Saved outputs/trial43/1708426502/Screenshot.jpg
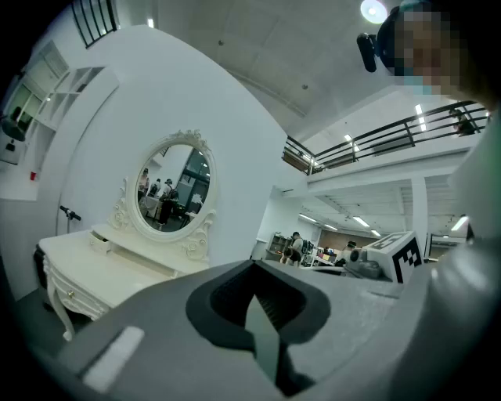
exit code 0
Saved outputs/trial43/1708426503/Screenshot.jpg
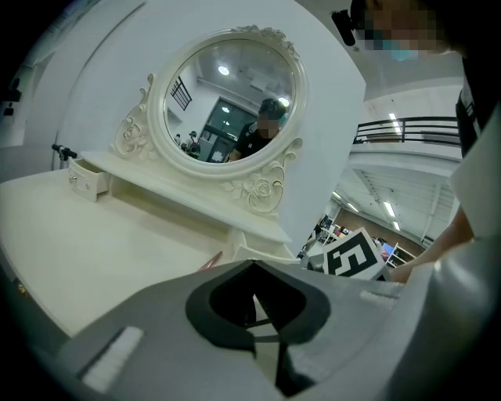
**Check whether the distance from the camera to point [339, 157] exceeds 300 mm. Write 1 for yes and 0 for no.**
1

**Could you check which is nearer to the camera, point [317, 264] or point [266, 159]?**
point [317, 264]

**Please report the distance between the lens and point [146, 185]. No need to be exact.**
about 230 mm

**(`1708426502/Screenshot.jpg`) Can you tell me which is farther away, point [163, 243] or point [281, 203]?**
point [281, 203]

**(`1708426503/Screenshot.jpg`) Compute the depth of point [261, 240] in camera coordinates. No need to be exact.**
about 337 mm

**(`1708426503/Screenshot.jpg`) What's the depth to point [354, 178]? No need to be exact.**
about 2803 mm

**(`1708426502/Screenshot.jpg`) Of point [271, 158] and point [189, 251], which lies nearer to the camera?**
point [189, 251]

